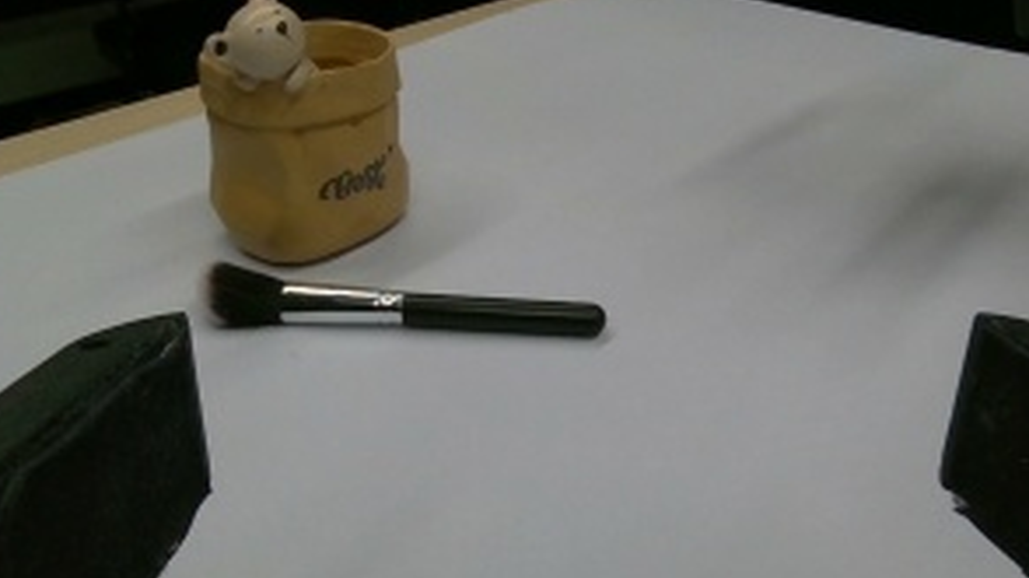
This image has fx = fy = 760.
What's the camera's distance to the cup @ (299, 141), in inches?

11.3

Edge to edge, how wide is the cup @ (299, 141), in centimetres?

7.2

